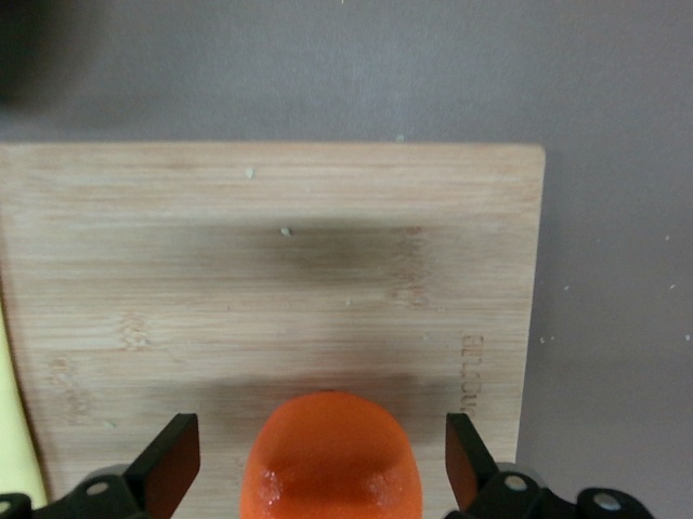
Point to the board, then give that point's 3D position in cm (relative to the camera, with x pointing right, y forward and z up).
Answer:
[271, 270], at (-3.4, 18.1, -0.3)

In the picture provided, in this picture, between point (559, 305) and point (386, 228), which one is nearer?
point (386, 228)

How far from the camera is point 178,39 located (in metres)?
0.17

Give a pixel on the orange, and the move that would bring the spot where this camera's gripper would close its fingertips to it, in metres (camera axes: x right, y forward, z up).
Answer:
[331, 460], offset (0.004, -0.015, -0.008)

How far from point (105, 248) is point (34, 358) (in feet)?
0.21

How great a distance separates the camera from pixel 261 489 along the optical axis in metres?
0.15

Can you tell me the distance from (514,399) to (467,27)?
16.8cm

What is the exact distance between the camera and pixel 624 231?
197 millimetres

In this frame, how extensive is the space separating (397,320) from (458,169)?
7.0 cm

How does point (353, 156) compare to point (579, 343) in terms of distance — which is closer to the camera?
point (353, 156)

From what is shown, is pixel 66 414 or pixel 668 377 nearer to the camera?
pixel 66 414

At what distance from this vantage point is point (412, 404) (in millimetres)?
197

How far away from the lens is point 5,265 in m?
0.18

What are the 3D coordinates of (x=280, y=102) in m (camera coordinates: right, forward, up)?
(-0.030, 0.181, 0.070)

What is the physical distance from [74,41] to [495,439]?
0.848ft

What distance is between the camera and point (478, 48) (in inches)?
7.01

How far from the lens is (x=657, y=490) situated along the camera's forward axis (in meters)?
0.23

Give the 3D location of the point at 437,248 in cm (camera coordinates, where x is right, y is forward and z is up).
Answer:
(3.8, 18.1, 0.7)

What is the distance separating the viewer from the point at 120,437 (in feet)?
0.65
